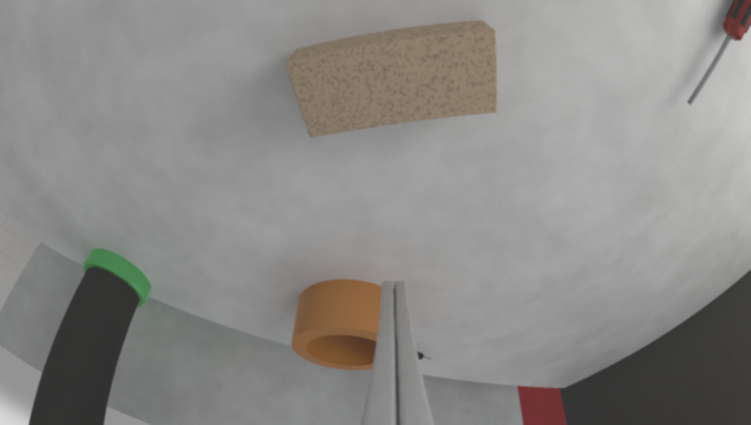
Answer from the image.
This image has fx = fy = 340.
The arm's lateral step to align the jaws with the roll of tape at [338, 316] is 3.8 centimeters to the left.
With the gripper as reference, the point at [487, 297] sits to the right.
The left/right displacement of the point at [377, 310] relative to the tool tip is 0.7 centimeters to the left.
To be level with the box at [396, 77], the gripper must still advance 6.3 centimeters.
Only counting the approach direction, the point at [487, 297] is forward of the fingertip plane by 8.8 centimeters.
